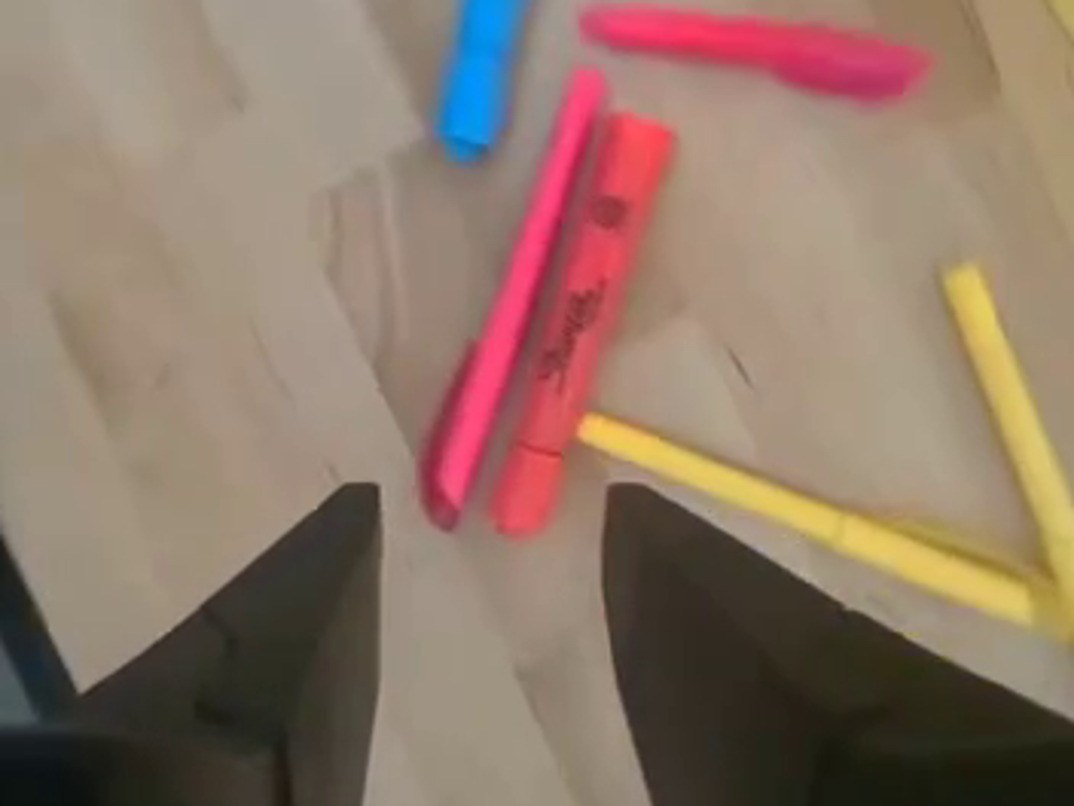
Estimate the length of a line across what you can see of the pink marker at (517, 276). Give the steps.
Actual span ≈ 13.4 cm
Edges: (432, 516), (591, 71)
Apparent span = √((591 - 432)² + (516 - 71)²) = 473 px
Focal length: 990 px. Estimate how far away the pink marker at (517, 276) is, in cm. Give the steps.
Depth = focal length × actual span / apparent span = 990 × 13.4 / 473 = 28.0 cm
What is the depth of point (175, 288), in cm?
31.5
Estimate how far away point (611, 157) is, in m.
0.261
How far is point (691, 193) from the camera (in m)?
0.271
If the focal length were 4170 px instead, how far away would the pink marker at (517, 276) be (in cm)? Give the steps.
Depth = focal length × actual span / apparent span = 4170 × 13.4 / 473 = 118.1 cm
